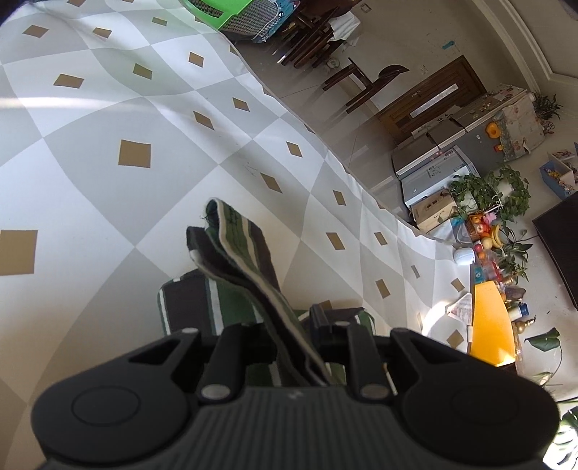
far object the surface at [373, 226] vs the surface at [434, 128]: surface at [434, 128]
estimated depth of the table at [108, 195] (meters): 0.234
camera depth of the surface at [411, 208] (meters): 2.193
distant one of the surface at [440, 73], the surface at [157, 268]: surface at [440, 73]
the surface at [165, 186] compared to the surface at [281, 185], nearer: surface at [165, 186]
